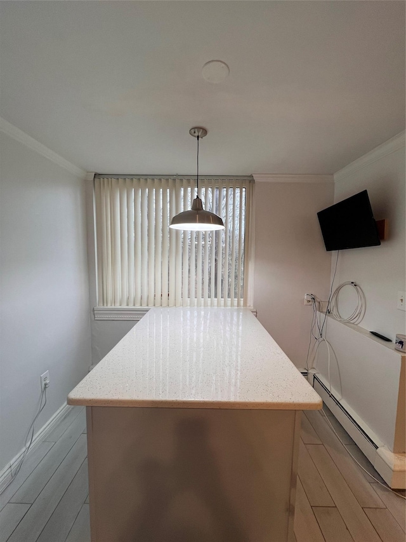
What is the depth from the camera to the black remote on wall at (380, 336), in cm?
176.0
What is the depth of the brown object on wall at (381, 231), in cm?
172.8
